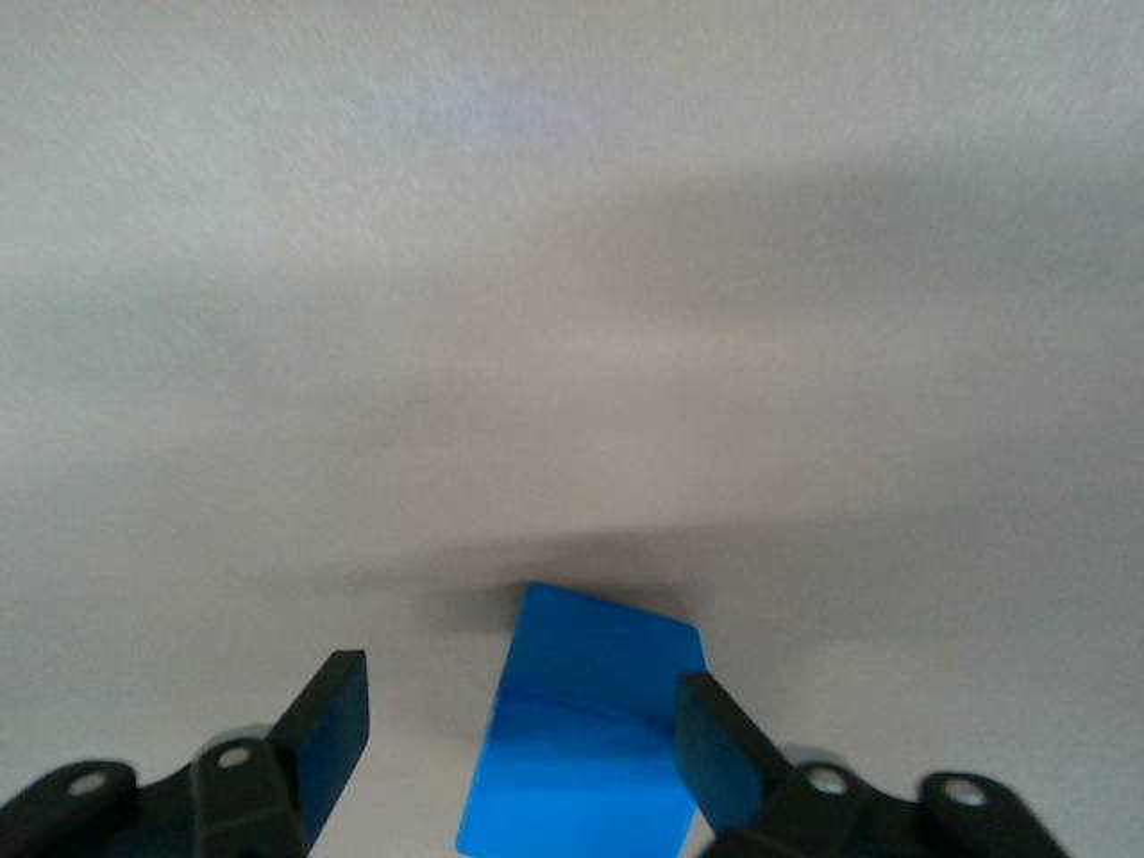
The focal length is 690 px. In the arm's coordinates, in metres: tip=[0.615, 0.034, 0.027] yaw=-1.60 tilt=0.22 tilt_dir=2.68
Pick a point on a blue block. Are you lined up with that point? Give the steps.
Blue block: pixel (578, 778)
Where the gripper would land: (530, 683)
Gap right in the picture ≈ 0.013 m
Gap up in the picture ≈ -0.007 m
Picture right, in the arm's axes = (cos(yaw), sin(yaw)) = (cos(-1.60), sin(-1.60)) = (-0.029, -1.000)
Picture up, in the arm's axes = (-sin(yaw), cos(yaw)) = (1.000, -0.029)
Move = gap right * picture right + gap up * picture up = 0.013 * (-0.029, -1.000) + (-0.007) * (1.000, -0.029) = (-0.007, -0.013) m
Target = tip + move = (0.615, 0.034) + (-0.007, -0.013) = (0.608, 0.021) m
Distance to move = sqrt((-0.007)^2 + (-0.013)^2) = 0.015 m
Lined up (within 0.02 m)? 0.015 < 0.02, so yes
